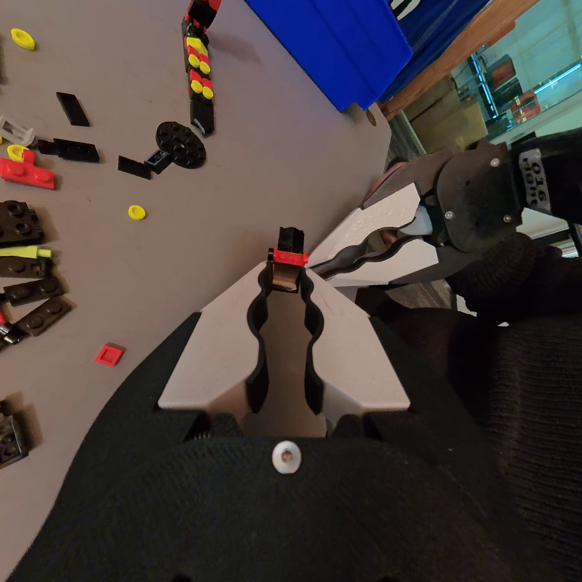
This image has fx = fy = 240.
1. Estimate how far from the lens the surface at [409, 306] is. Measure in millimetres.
1981mm
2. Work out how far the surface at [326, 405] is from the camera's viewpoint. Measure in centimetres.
7.2cm
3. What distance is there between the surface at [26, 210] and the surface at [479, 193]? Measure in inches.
10.1in
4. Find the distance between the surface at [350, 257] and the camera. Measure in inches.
10.7in
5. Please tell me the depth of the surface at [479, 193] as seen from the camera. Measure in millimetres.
172mm
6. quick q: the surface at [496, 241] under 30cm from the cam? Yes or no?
Yes
